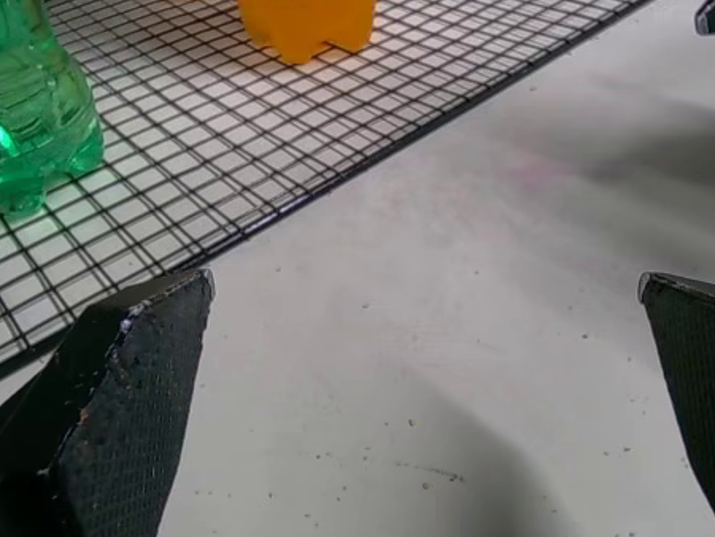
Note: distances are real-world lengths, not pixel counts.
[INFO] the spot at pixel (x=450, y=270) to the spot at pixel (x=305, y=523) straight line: 7.7 cm
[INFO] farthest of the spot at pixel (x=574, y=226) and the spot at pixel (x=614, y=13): The spot at pixel (x=614, y=13)
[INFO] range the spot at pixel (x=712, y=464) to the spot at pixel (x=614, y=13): 25.0 cm
